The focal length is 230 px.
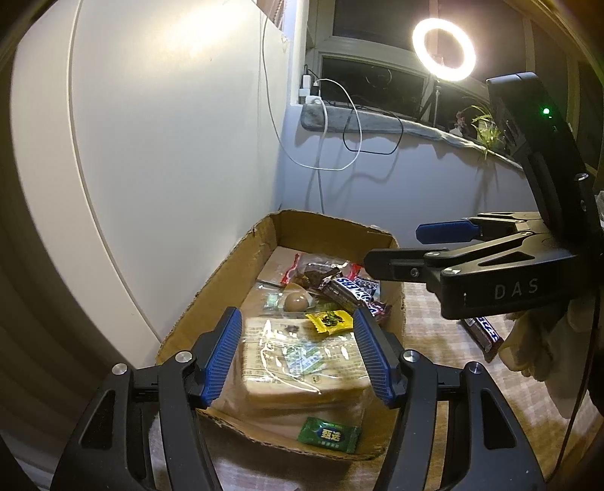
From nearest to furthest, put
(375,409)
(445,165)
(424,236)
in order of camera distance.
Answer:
(375,409)
(424,236)
(445,165)

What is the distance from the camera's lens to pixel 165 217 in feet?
0.573

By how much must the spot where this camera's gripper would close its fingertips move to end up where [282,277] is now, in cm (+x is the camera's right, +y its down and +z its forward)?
(-1.9, -0.2, 15.5)

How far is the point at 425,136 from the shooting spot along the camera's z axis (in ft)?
1.818

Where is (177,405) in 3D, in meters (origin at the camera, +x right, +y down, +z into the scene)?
(-0.035, 0.045, 0.050)

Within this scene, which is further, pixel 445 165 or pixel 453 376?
pixel 445 165

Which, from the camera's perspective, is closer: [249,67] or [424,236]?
[424,236]

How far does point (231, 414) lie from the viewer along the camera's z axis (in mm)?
153

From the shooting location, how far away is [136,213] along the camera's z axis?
0.444 feet

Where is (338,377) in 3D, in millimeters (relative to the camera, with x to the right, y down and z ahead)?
(31, 96, 156)

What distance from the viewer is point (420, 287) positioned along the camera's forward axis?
293 millimetres

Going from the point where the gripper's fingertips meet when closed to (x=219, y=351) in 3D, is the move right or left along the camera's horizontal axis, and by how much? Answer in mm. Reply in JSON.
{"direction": "left", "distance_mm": 31}

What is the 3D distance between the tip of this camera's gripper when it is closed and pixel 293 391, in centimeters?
6.9

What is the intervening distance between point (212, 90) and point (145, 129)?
0.382 feet

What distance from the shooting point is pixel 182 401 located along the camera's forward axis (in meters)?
0.052

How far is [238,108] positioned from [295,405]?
0.350 metres

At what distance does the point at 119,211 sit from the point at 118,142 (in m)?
0.045

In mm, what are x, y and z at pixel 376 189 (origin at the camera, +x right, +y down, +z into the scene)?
(250, -193, 689)

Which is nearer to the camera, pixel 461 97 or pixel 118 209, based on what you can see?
pixel 118 209

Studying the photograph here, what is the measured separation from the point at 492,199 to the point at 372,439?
88.2cm

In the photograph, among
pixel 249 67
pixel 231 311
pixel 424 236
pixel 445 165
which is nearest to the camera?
pixel 231 311

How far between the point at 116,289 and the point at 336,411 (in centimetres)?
19.2

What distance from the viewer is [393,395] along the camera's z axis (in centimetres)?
6.1

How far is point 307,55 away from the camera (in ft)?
3.108

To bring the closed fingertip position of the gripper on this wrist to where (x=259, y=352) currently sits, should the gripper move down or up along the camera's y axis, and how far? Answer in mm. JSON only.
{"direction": "down", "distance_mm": 45}

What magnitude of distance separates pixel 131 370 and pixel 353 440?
16.8 centimetres

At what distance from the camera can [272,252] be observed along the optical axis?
324mm
